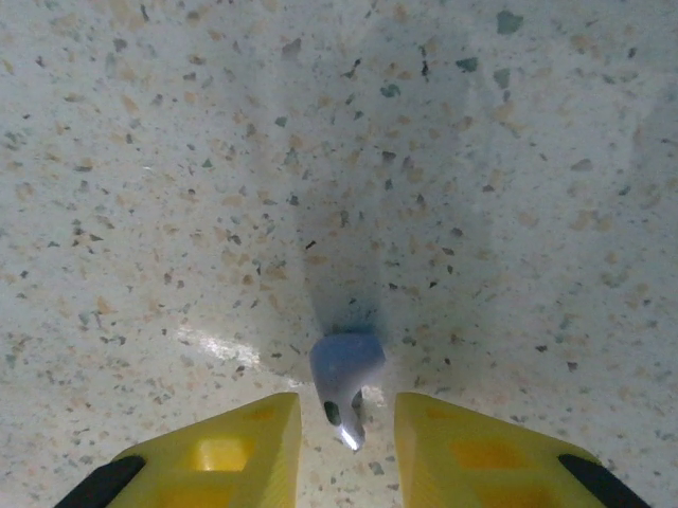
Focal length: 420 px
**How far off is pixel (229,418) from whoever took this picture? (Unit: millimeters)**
From where the picture was taken, pixel (229,418) is about 76 millimeters away.

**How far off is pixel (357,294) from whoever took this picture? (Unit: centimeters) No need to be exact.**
The depth of pixel (357,294) is 9 centimeters.

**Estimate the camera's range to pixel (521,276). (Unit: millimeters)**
The camera sees pixel (521,276) at a depth of 87 millimeters.

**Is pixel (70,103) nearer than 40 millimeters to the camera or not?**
no

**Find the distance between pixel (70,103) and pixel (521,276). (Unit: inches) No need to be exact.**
Pixel (521,276) lies at a distance from pixel (70,103) of about 4 inches.

